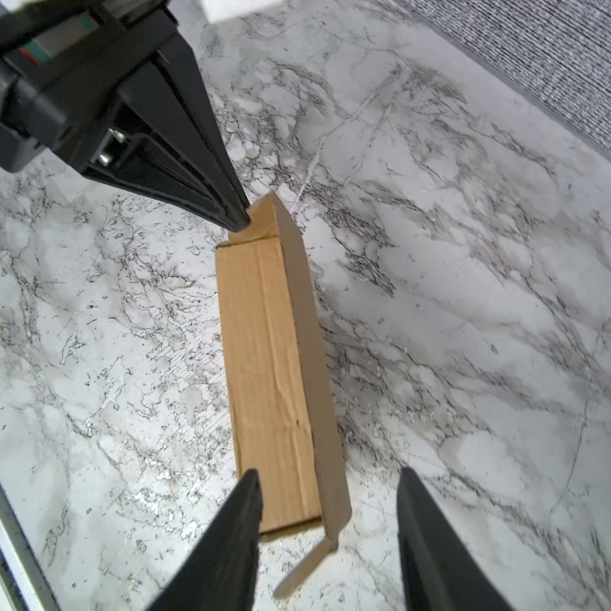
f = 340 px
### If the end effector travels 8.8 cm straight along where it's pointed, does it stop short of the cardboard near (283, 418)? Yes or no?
No

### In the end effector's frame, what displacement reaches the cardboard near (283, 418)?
2.7 cm left, then 4.0 cm down, then 6.5 cm forward

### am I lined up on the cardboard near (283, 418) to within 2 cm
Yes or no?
No

